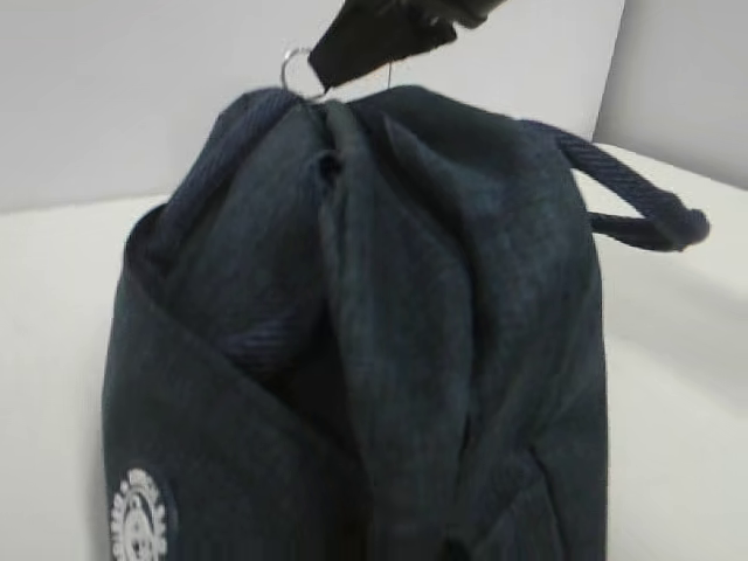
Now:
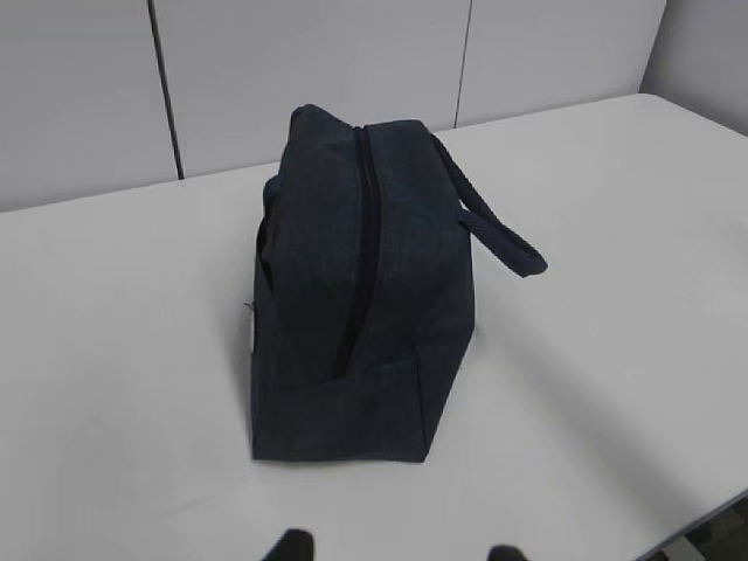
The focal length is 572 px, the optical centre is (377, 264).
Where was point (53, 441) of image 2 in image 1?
out of view
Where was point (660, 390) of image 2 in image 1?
out of view
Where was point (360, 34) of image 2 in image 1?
out of view
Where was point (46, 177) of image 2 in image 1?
out of view
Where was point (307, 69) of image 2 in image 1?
out of view
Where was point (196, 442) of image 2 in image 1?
out of view
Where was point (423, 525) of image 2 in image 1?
out of view
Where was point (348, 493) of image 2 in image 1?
out of view
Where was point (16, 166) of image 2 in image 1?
out of view
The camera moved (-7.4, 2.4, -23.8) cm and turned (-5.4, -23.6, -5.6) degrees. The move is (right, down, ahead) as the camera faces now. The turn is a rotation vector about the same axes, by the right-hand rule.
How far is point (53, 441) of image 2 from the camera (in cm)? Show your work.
Same point in image 1: out of view, so can't triangulate
Depth ~ 38.8 cm
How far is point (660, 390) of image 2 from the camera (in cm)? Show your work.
Same point in image 1: out of view, so can't triangulate
Depth ~ 43.3 cm
